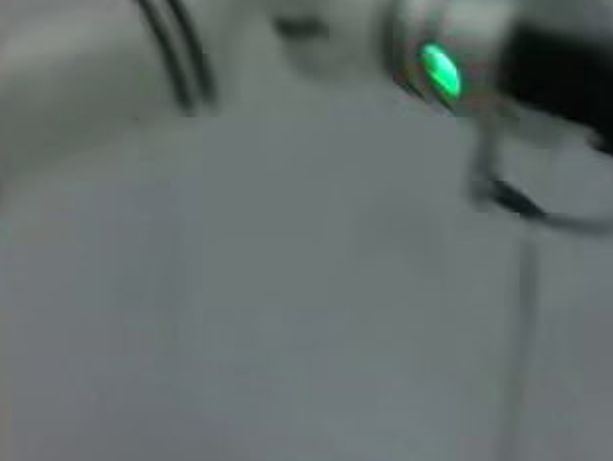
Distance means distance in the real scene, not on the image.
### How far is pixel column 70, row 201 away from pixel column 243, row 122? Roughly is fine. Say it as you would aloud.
one hundred twenty-five millimetres

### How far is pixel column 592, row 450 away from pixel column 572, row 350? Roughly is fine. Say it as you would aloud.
seventy-five millimetres

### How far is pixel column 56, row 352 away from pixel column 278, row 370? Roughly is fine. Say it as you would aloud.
one hundred fifty millimetres

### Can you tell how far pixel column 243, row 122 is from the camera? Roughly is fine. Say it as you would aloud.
seven hundred seventy-one millimetres

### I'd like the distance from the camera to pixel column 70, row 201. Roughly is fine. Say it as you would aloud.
seven hundred eighty-nine millimetres

